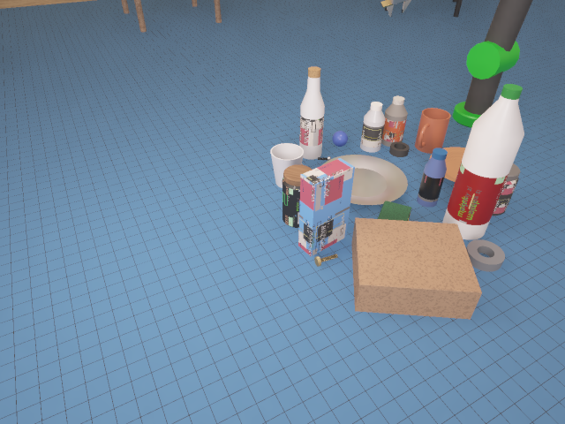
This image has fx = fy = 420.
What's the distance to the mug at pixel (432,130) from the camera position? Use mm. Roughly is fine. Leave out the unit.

1088

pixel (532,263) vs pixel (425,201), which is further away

pixel (425,201)

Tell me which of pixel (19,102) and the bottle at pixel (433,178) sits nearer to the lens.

bottle at pixel (433,178)

